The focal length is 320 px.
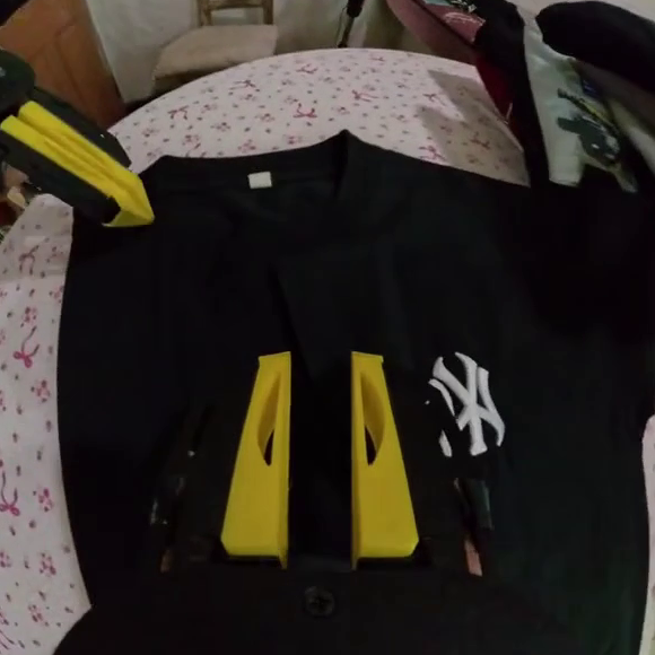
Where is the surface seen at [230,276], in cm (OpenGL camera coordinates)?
(-6.4, 3.5, -20.5)

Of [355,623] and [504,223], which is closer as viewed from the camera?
[355,623]

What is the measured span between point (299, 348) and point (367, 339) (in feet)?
0.142

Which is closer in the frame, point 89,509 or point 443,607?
point 443,607

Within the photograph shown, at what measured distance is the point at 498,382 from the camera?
196 millimetres

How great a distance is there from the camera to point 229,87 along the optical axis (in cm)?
30.5

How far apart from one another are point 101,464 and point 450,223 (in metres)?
0.305

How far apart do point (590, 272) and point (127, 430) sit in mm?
371

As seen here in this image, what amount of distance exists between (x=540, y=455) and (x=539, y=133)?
301mm

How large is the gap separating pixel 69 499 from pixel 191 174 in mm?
255

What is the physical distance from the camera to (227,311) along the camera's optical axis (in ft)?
0.640

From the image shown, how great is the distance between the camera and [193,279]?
0.200 m

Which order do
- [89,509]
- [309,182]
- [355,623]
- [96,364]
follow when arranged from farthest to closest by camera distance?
[309,182], [96,364], [89,509], [355,623]

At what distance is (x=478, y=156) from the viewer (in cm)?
29.9

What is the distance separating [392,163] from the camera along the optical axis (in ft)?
0.829

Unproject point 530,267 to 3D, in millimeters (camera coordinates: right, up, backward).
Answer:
(172, 54, -235)

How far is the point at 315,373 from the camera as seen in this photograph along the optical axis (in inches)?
7.34

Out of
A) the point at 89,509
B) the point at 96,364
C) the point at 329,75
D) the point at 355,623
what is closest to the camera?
the point at 355,623

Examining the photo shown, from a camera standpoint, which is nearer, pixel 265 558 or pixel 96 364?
pixel 265 558

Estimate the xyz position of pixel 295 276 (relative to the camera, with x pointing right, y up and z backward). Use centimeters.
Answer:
(-2.1, 3.5, -20.9)

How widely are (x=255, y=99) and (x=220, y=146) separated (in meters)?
0.092

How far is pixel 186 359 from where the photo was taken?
18.0 centimetres

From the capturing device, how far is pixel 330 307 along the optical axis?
0.203 metres
